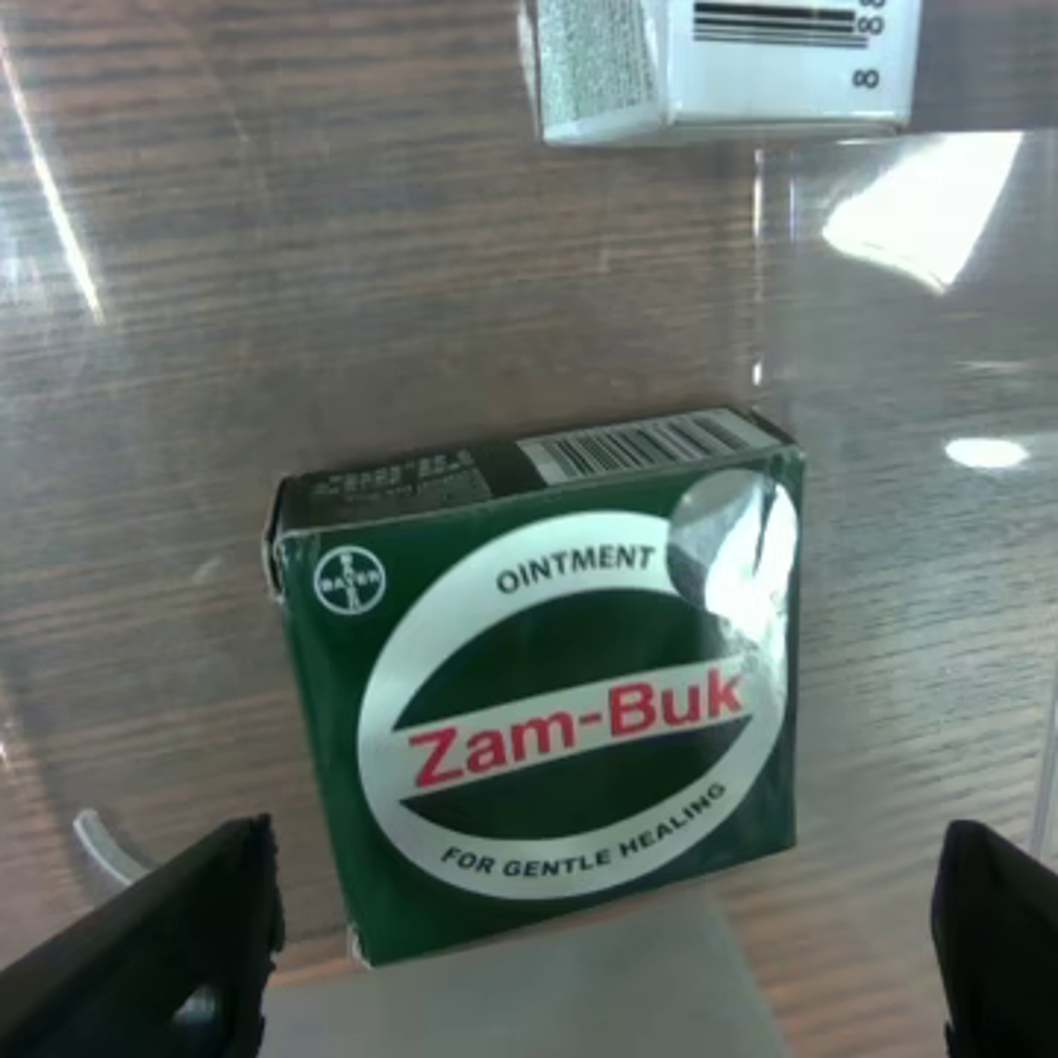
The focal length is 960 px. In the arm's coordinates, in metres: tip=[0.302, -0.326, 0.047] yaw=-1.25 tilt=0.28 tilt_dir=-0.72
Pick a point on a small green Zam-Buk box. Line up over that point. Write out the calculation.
Small green Zam-Buk box: at (536, 583)
Going straight down, the gripper lands at: (559, 744)
Gap right in the picture: about -0.002 m
Gap up in the picture: about 0.022 m
Picture right, in the arm's axes = (cos(yaw), sin(yaw)) = (cos(-1.25), sin(-1.25)) = (0.315, -0.949)
Picture up, in the arm's axes = (-sin(yaw), cos(yaw)) = (0.949, 0.315)
Move = gap right * picture right + gap up * picture up = -0.002 * (0.315, -0.949) + 0.022 * (0.949, 0.315) = (0.020, 0.009) m
New position = tip + move = (0.302, -0.326) + (0.020, 0.009) = (0.322, -0.317) m
Distance to move = sqrt(0.020^2 + 0.009^2) = 0.022 m
Lined up before the move (within 0.02 m)? 0.022 >= 0.02, so no
